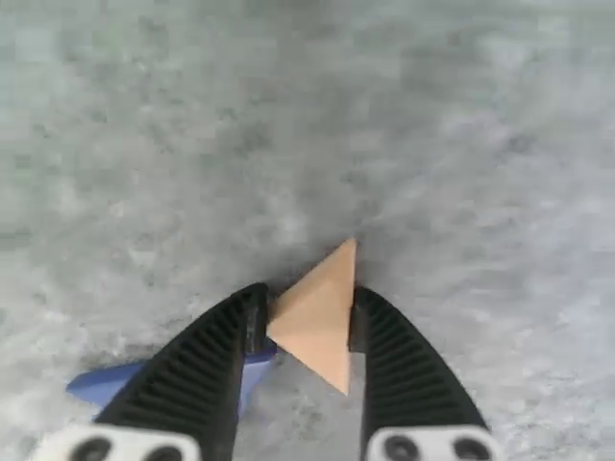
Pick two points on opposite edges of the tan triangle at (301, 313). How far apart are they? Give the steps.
Real span ≈ 2.2 cm
Edge pixels: (269, 311), (349, 316)
Apparent span = √((349 - 269)² + (316 - 311)²) = 80 px
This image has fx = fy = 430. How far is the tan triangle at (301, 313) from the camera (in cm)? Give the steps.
Depth = focal length · real span / apparent span = 430 · 2.2 / 80 = 11.8 cm
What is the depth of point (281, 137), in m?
0.103
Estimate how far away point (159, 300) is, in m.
0.125
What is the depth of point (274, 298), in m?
0.122
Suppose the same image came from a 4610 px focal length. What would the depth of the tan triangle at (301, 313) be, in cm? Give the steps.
Depth = focal length · real span / apparent span = 4610 · 2.2 / 80 = 126.8 cm
